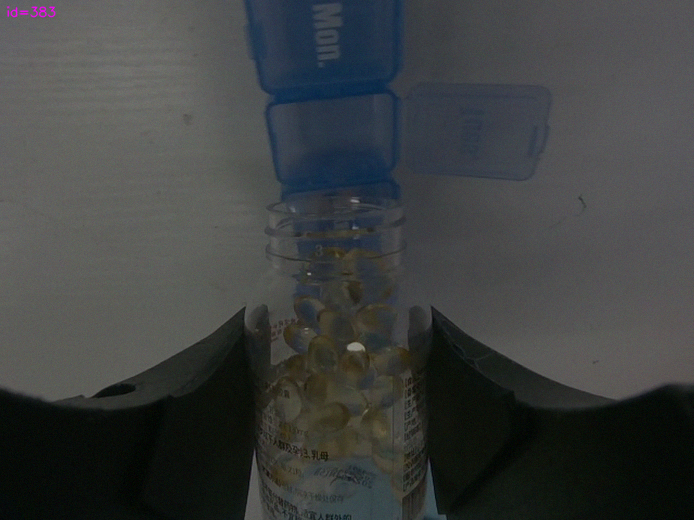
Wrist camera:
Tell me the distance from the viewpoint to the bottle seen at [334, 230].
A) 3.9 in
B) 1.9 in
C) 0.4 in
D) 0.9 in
A

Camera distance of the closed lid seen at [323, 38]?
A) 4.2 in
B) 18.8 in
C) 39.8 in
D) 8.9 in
A

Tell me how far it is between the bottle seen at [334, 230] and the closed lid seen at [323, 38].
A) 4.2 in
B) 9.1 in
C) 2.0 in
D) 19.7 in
C

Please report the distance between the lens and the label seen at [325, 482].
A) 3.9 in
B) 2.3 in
A

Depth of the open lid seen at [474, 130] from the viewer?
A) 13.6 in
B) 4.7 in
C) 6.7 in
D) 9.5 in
B

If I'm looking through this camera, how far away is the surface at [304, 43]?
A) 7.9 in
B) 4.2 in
B

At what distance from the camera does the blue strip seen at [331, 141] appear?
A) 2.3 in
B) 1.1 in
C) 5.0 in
C

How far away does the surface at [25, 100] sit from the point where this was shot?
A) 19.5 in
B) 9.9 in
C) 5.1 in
C

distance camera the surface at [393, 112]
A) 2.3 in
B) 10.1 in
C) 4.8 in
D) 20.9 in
C

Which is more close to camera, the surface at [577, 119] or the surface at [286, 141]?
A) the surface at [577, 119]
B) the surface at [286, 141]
B

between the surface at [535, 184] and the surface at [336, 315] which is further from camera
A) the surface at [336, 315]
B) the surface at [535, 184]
B

